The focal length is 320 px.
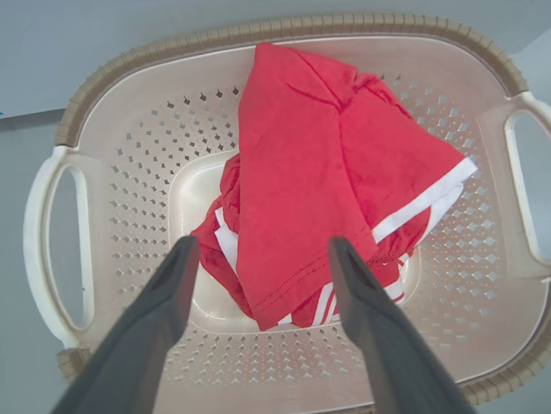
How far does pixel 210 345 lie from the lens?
0.230 metres

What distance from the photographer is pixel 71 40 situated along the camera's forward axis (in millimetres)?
196

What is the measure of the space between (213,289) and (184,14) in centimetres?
20.4

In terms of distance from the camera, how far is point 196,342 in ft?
0.771

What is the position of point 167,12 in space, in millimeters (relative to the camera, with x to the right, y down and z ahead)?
(-64, -116, 191)

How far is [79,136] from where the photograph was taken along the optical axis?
181 millimetres

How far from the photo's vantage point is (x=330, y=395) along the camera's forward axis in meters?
0.166

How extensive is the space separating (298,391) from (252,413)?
28mm

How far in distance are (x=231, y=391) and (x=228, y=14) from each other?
8.74 inches

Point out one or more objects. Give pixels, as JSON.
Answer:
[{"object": "basket", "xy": [270, 29]}]

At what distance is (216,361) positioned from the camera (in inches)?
8.20

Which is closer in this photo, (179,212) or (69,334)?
(69,334)

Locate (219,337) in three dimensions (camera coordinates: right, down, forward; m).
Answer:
(-0.042, 0.099, 0.242)

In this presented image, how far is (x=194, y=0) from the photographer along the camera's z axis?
0.609 feet

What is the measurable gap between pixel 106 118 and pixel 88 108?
1.3 centimetres

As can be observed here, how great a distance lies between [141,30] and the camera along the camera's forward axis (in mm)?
201
